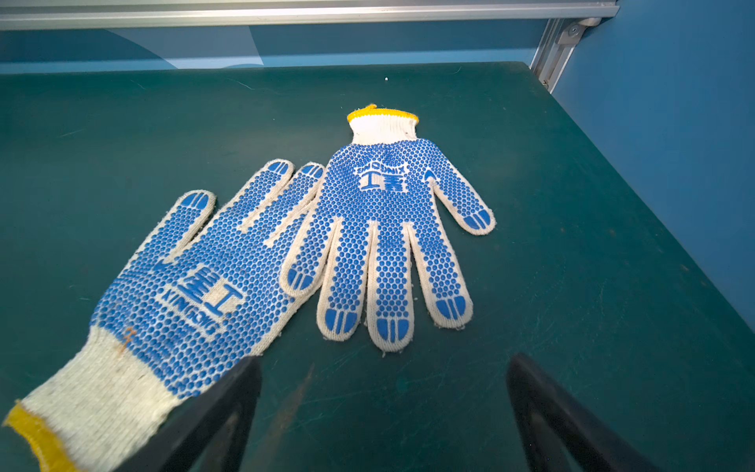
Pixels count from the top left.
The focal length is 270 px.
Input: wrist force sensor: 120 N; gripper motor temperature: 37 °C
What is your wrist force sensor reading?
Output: It reads 120 N.
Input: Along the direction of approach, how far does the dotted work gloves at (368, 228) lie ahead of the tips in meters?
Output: 0.114 metres.
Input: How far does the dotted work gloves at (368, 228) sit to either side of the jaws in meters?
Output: 0.007 metres left.
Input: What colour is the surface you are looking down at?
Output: The surface is dark green.
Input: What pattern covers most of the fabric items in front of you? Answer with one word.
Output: Dots
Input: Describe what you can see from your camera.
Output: Two knitted work gloves with blue rubbery dots lie on a dark green surface, with one partly overlapping the other. Blue panels and a metal rail stand behind and beside the surface. Two dark, blurry gripper fingers show at the bottom edge of the view.
